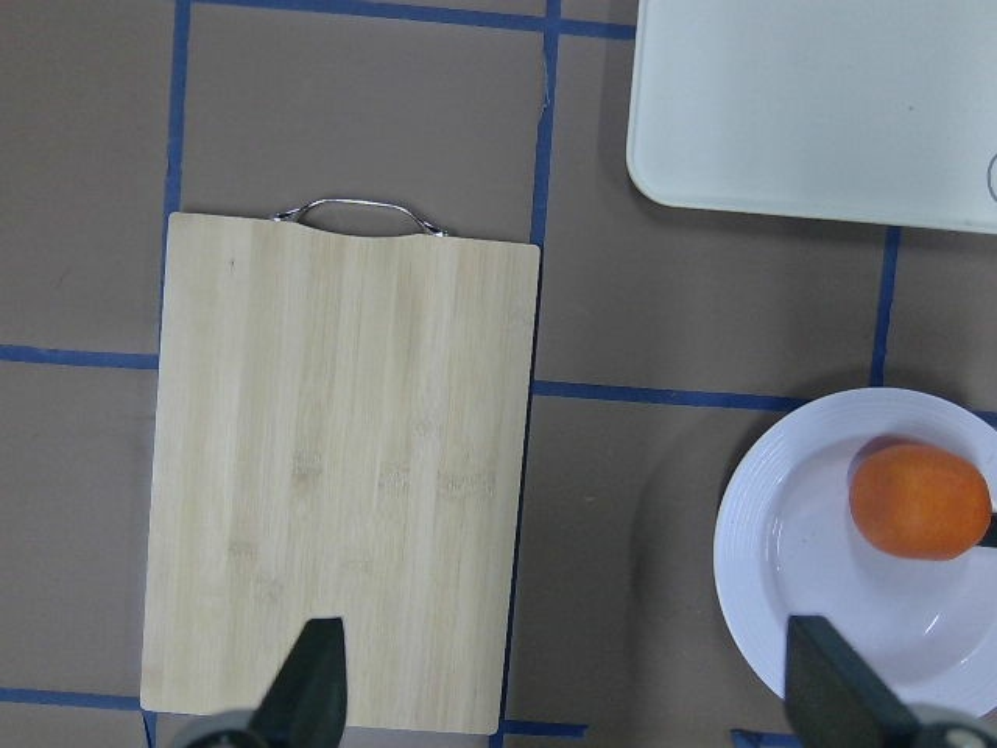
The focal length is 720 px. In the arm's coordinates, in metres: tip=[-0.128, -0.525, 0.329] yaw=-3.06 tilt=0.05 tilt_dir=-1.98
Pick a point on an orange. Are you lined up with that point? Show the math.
Orange: at (919, 499)
Going straight down, the gripper lands at: (510, 434)
Error right in the picture ~ 0.250 m
Error up in the picture ~ -0.035 m
Picture right, in the arm's axes = (cos(yaw), sin(yaw)) = (cos(-3.06), sin(-3.06)) = (-0.997, -0.082)
Picture up, in the arm's axes = (-sin(yaw), cos(yaw)) = (0.082, -0.997)
Move = error right * picture right + error up * picture up = 0.250 * (-0.997, -0.082) + (-0.035) * (0.082, -0.997) = (-0.252, 0.014) m
Goal = tip + move = (-0.128, -0.525) + (-0.252, 0.014) = (-0.380, -0.511) m
Distance to move = sqrt((-0.252)**2 + 0.014**2) = 0.252 m
Lined up (within 0.02 m)? 0.252 >= 0.02, so no
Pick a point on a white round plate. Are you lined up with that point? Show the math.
White round plate: at (790, 553)
Going straight down, the gripper lands at: (510, 434)
Error right in the picture ~ 0.193 m
Error up in the picture ~ -0.085 m
Picture right, in the arm's axes = (cos(yaw), sin(yaw)) = (cos(-3.06), sin(-3.06)) = (-0.997, -0.082)
Picture up, in the arm's axes = (-sin(yaw), cos(yaw)) = (0.082, -0.997)
Move = error right * picture right + error up * picture up = 0.193 * (-0.997, -0.082) + (-0.085) * (0.082, -0.997) = (-0.199, 0.069) m
Goal = tip + move = (-0.128, -0.525) + (-0.199, 0.069) = (-0.327, -0.456) m
Distance to move = sqrt((-0.199)**2 + 0.069**2) = 0.211 m
Lined up (within 0.02 m)? 0.211 >= 0.02, so no
